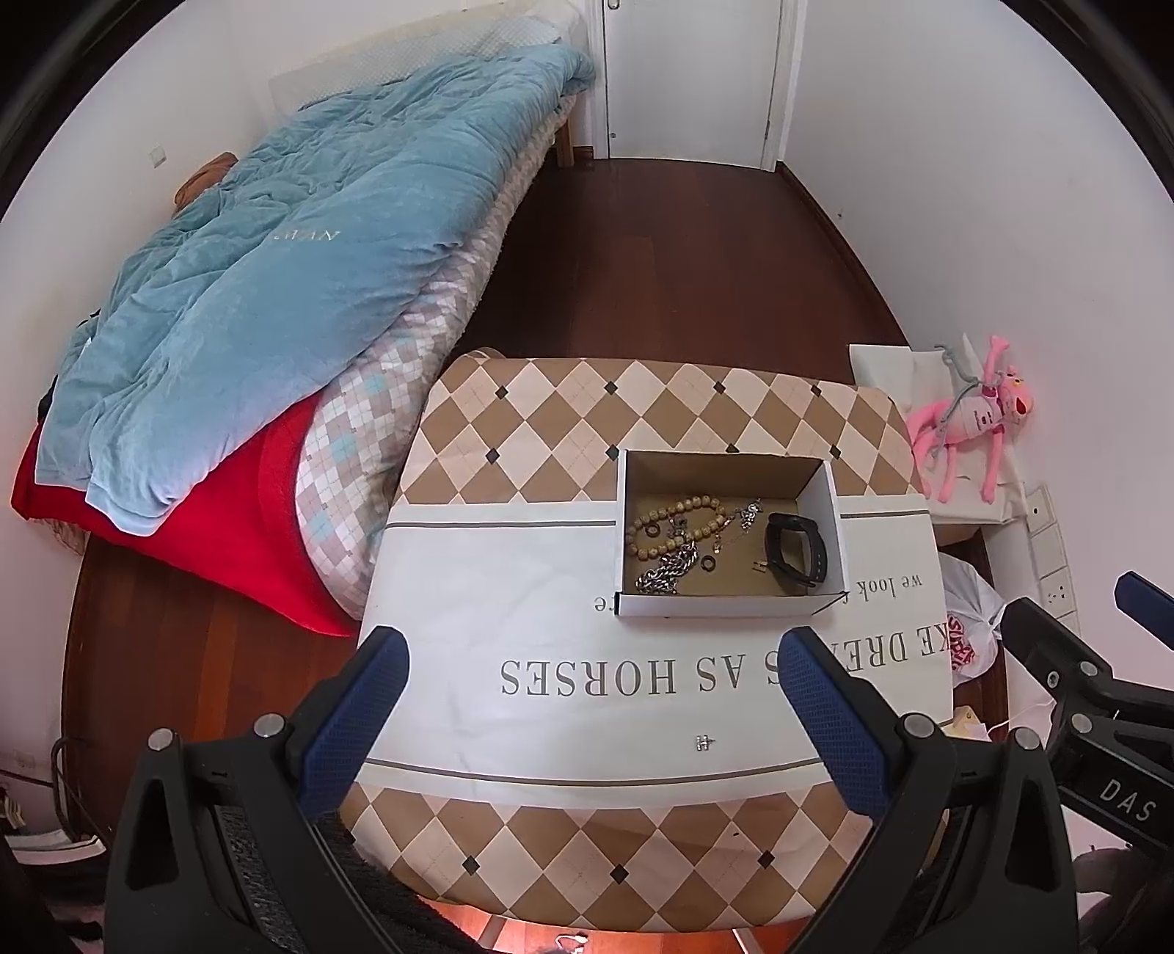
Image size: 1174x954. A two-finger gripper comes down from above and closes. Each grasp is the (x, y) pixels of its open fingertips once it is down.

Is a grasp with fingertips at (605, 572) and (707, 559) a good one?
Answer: Yes

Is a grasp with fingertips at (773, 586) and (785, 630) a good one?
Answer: Yes

